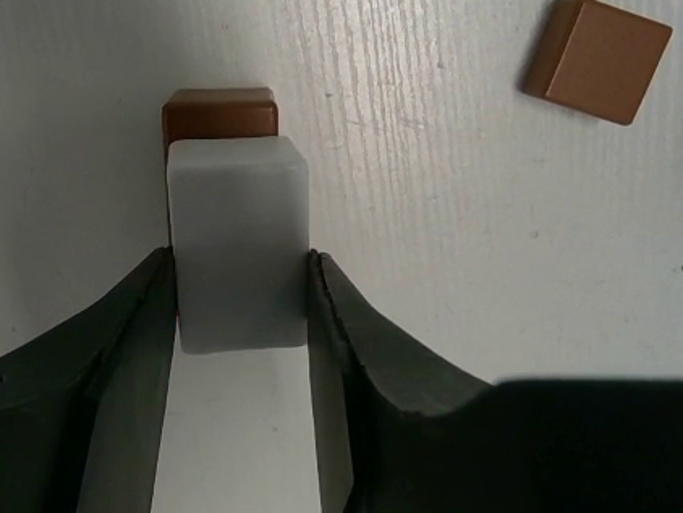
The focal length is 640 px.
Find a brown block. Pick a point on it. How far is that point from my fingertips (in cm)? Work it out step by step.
Where the fingertips would meet: pixel (243, 264), depth ≈ 14.9 cm
Brown block: pixel (599, 50), depth ≈ 17.7 cm
Forward = object depth − fingertip depth = 17.7 − 14.9 = 2.8 cm
Right of the fingertips ≈ 9.9 cm
Down from the fingertips ≈ -5.7 cm
Straight-line distance = √(forward² + right² + down²) = √(2.8² + 9.9² + (-5.7)²) = 11.8 cm
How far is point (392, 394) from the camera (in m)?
0.070
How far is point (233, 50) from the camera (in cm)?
18.6
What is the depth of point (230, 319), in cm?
14.5
